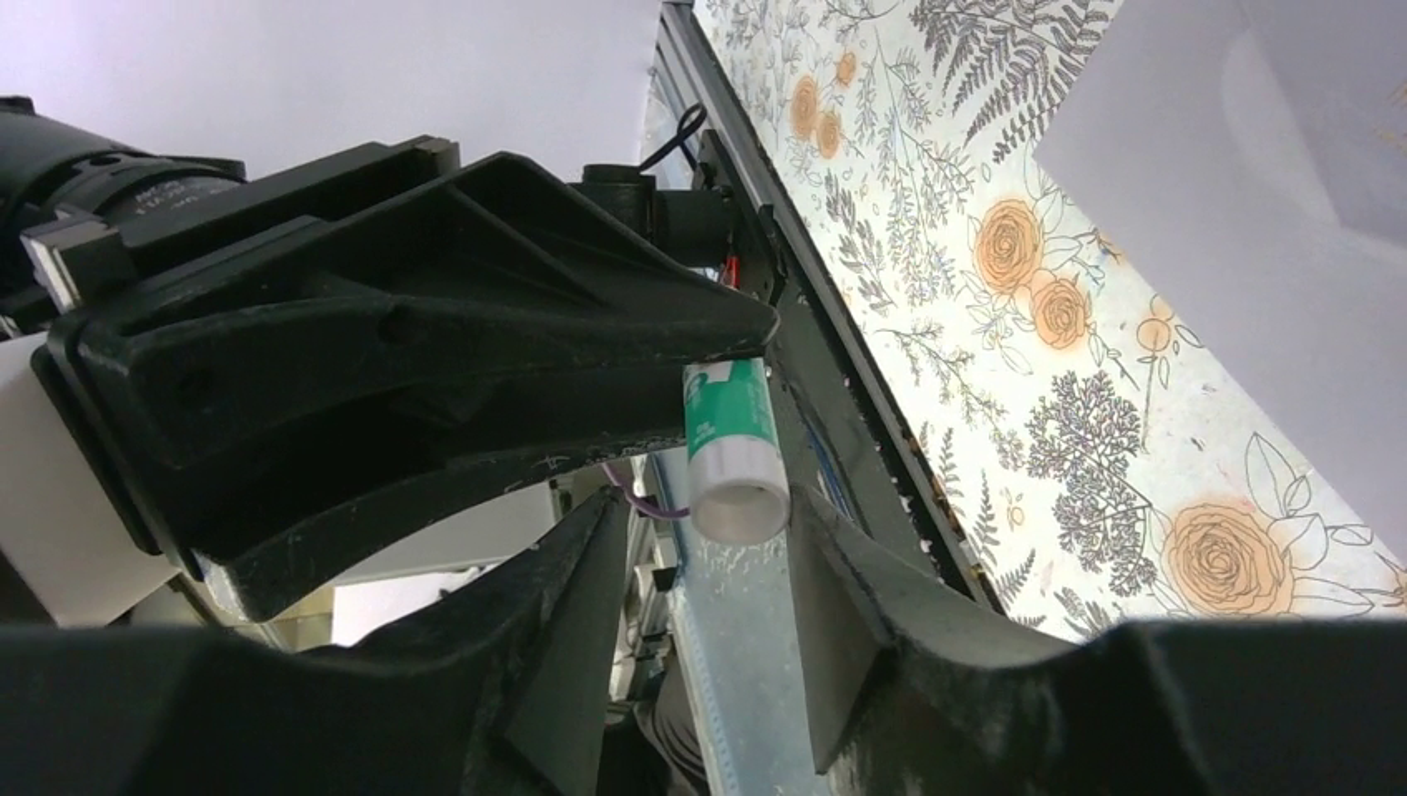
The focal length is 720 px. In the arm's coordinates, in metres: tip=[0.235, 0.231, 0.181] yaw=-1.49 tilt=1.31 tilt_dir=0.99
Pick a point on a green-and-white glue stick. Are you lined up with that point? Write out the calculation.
Green-and-white glue stick: pixel (740, 496)
Spot straight below the gripper: (1293, 420)
Error right in the image ≈ 0.014 m (measured parallel to the ground, though from here the point appears left of the landing spot)
Error up in the image ≈ 0.004 m
Image right, in the arm's axes = (cos(yaw), sin(yaw)) = (cos(-1.49), sin(-1.49)) = (0.081, -0.997)
Image up, in the arm's axes = (-sin(yaw), cos(yaw)) = (0.997, 0.081)
Move = error right · image right + error up · image up = 0.014 · (0.081, -0.997) + 0.004 · (0.997, 0.081) = (0.005, -0.014) m
Goal = tip + move = (0.235, 0.231) + (0.005, -0.014) = (0.240, 0.217) m
Length of the move = √(0.005² + (-0.014)²) = 0.015 m
Lined up (within 0.02 m)? 0.015 < 0.02, so yes
